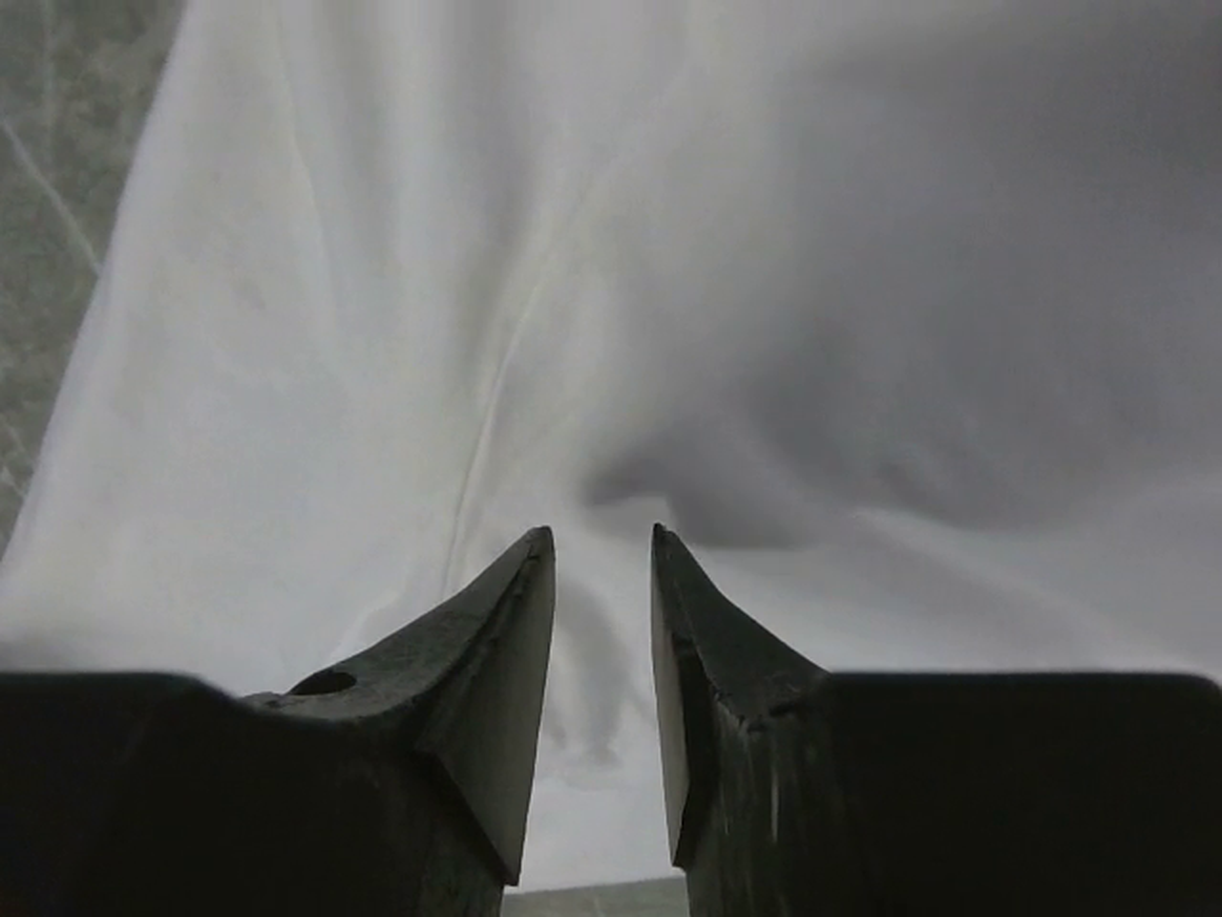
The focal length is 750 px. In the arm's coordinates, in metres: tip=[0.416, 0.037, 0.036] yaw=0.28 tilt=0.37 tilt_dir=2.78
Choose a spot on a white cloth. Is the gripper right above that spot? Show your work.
White cloth: pixel (837, 287)
Spot straight below the gripper: (629, 488)
Gap right in the image ≈ 0.036 m
Gap up in the image ≈ 0.051 m
Image right, in the arm's axes = (cos(yaw), sin(yaw)) = (cos(0.28), sin(0.28)) = (0.961, 0.276)
Image up, in the arm's axes = (-sin(yaw), cos(yaw)) = (-0.276, 0.961)
Move = gap right × image right + gap up × image up = 0.036 × (0.961, 0.276) + 0.051 × (-0.276, 0.961) = (0.021, 0.059) m
Goal = tip + move = (0.416, 0.037) + (0.021, 0.059) = (0.437, 0.096) m
Length of the move = √(0.021² + 0.059²) = 0.063 m
Lined up (within 0.02 m)? 0.063 ≥ 0.02, so no
